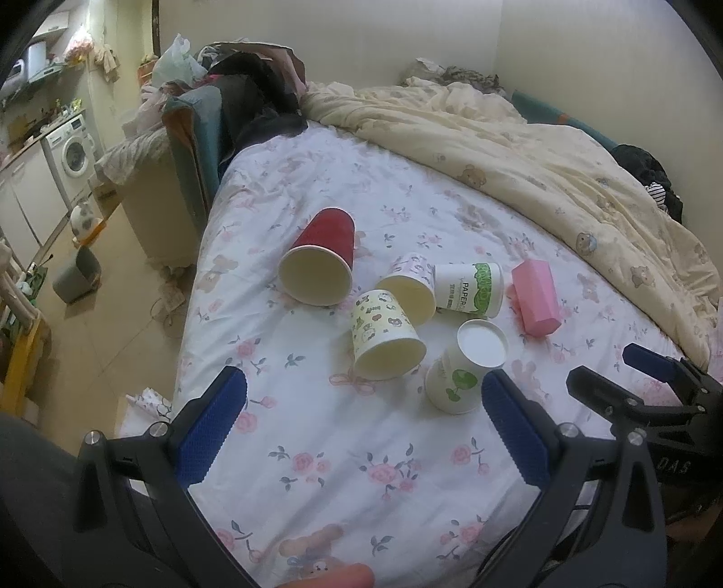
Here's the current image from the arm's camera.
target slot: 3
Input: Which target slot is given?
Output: Slot 3
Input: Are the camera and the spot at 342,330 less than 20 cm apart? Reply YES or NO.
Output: NO.
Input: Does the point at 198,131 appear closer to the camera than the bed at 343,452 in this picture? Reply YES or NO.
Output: NO.
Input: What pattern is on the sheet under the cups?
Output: Pink flowers with leaves
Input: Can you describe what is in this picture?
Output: Several paper cups and a pink block-shaped object lie on a flowered bed sheet in front of a gripper, with a cream blanket behind them and a washing machine in the background.
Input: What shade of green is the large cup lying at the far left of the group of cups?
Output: Red
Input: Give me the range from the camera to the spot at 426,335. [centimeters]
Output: 31.6 cm.
